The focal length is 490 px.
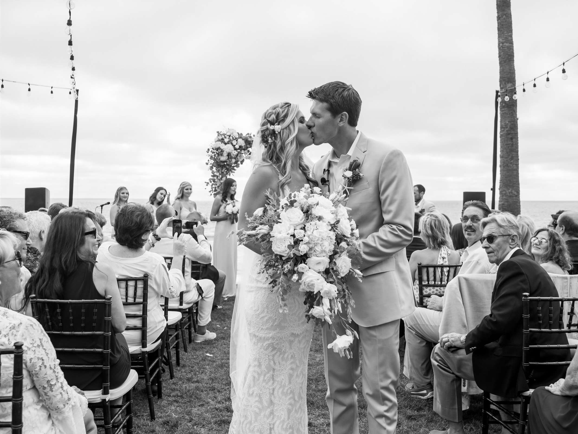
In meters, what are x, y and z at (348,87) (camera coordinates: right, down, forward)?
(0.38, -0.83, 3.10)

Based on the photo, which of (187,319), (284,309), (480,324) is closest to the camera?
(284,309)

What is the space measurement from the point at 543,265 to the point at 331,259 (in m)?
2.93

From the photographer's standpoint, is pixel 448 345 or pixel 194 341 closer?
pixel 448 345

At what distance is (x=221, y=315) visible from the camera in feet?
27.8

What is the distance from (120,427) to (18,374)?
5.87 feet

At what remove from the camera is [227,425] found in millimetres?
4223

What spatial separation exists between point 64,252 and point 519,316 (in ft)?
10.2

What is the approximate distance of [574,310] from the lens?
4192 mm

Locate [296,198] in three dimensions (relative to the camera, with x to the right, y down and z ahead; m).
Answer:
(0.04, -0.10, 2.70)

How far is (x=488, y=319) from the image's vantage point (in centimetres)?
339

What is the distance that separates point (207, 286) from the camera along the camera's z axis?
7083 mm

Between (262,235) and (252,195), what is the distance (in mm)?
499

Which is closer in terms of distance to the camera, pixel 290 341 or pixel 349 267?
pixel 349 267

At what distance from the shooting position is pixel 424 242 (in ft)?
22.1

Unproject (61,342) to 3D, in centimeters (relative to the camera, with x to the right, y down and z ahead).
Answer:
(-154, 85, 331)

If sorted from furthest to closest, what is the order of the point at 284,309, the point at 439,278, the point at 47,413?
the point at 439,278 > the point at 284,309 > the point at 47,413

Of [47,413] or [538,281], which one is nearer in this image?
[47,413]

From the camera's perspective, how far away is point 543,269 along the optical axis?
3.44 m

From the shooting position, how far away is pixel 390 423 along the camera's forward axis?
298 centimetres

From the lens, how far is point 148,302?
15.5 ft

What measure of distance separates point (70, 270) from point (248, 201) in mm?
1293

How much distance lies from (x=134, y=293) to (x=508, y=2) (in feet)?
29.8
